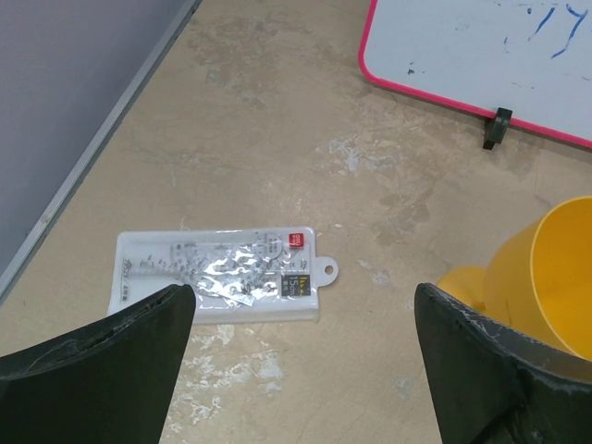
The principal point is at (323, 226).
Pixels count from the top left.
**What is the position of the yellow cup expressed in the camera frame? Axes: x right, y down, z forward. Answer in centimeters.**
(16.7, 3.7, 25.0)

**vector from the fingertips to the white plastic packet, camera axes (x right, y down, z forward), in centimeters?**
(-5.3, 1.4, 19.6)

